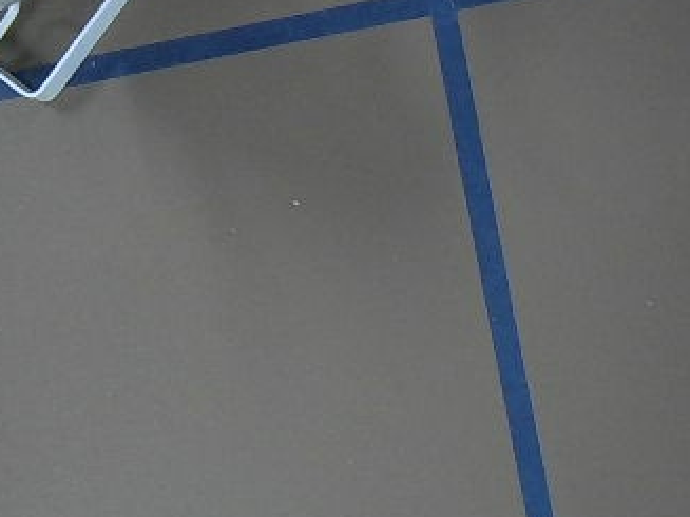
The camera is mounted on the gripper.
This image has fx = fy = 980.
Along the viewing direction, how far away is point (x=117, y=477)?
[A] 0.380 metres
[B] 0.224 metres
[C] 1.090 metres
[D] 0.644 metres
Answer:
[A] 0.380 metres
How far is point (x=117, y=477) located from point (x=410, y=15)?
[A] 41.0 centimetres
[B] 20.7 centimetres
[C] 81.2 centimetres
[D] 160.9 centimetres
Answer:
[B] 20.7 centimetres
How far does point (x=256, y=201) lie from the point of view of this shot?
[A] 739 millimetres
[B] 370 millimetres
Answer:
[B] 370 millimetres
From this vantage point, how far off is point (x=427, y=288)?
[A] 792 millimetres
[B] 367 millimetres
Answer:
[B] 367 millimetres
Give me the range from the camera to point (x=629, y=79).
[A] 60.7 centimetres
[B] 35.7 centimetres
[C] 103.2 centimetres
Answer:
[B] 35.7 centimetres
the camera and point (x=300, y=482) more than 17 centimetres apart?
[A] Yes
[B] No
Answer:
[A] Yes
